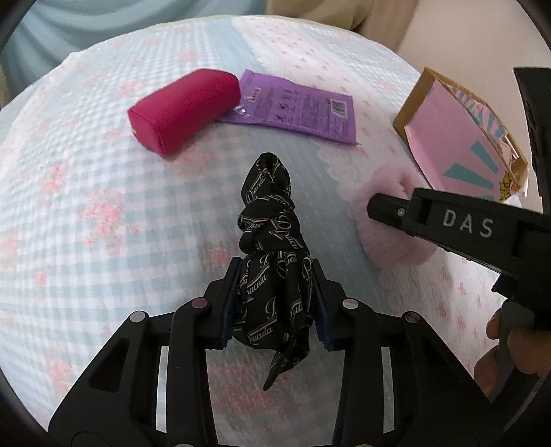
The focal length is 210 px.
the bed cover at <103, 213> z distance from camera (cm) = 12.4
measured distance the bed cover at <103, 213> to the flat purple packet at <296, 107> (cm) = 21.4
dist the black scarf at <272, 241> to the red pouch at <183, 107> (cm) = 13.2
